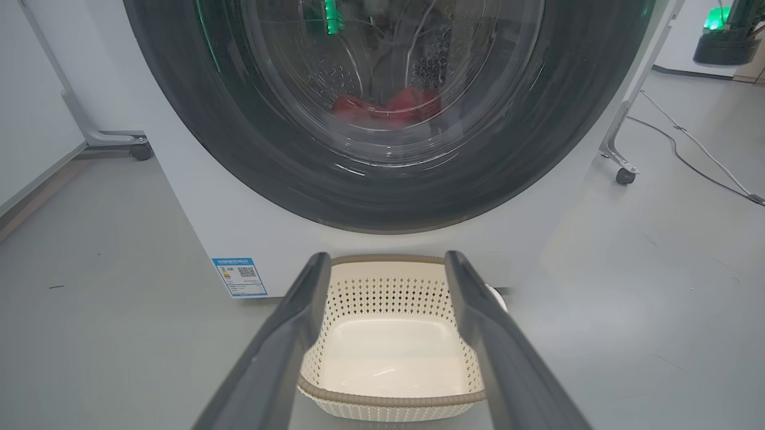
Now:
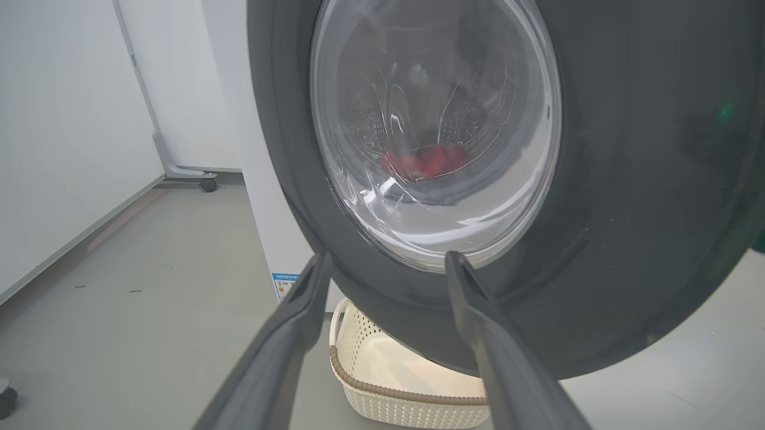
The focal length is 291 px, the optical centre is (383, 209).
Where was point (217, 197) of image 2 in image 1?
[151, 166]
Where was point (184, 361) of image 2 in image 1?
[116, 370]
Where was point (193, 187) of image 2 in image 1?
[122, 156]
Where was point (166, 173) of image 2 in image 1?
[87, 141]
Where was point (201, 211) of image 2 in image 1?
[134, 184]
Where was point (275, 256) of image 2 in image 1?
[212, 239]
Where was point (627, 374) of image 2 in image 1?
[612, 339]
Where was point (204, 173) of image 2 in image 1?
[134, 138]
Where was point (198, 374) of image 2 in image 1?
[134, 384]
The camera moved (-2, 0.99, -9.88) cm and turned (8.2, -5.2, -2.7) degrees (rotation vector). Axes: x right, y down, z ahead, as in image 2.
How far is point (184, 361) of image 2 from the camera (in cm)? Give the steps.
Match in image 1: (116, 370)
Lens distortion: too large to triangulate
Depth by eye ≈ 52.8 cm
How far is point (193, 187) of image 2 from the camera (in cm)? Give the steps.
Match in image 1: (122, 156)
Lens distortion: too large to triangulate
Depth by eye ≈ 112.9 cm
